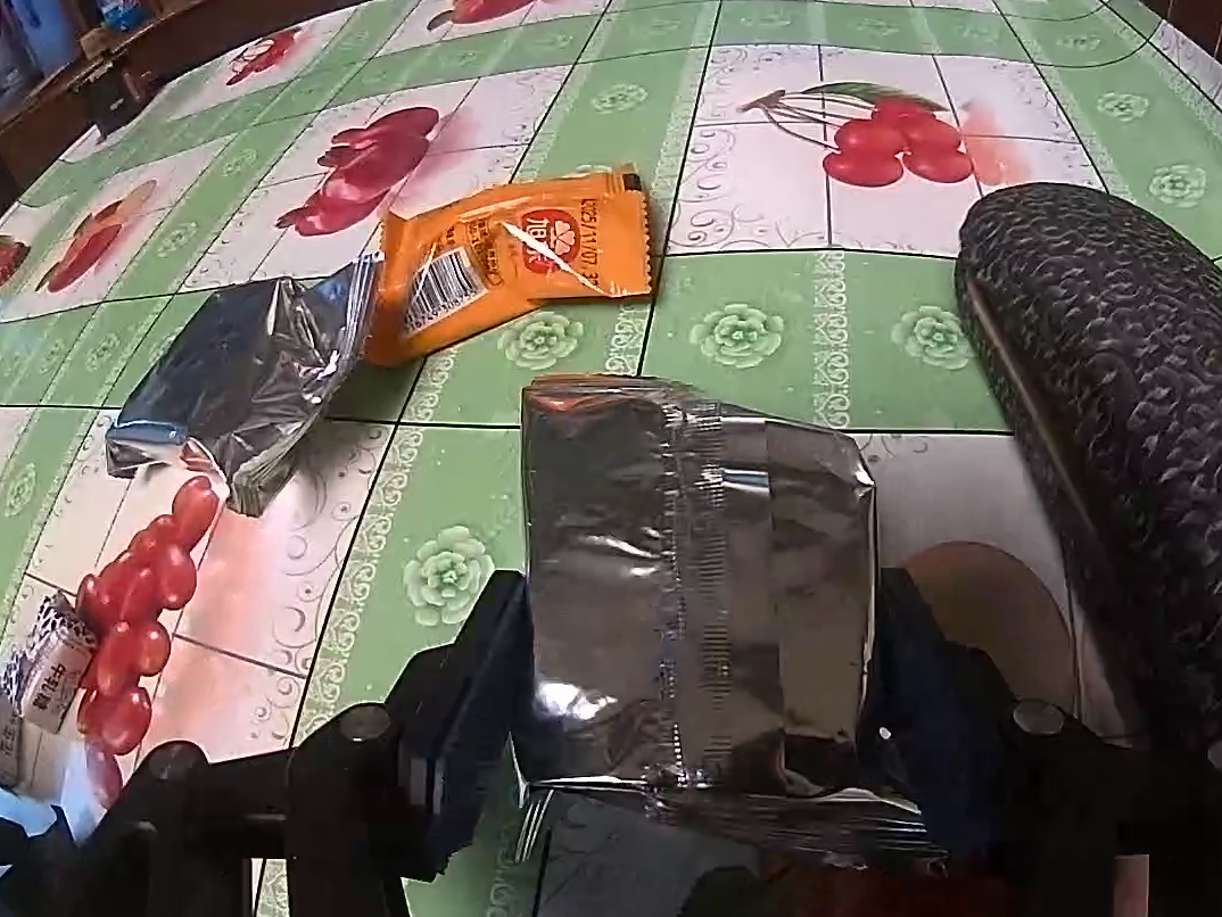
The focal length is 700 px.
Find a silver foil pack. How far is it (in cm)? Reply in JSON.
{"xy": [699, 589], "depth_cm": 10.2}
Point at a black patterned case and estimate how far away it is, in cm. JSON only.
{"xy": [1189, 465], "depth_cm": 9.1}
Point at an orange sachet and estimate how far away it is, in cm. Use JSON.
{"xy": [508, 256], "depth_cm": 17.6}
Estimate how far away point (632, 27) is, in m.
0.300
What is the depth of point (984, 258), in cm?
14.0
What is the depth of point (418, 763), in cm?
6.9
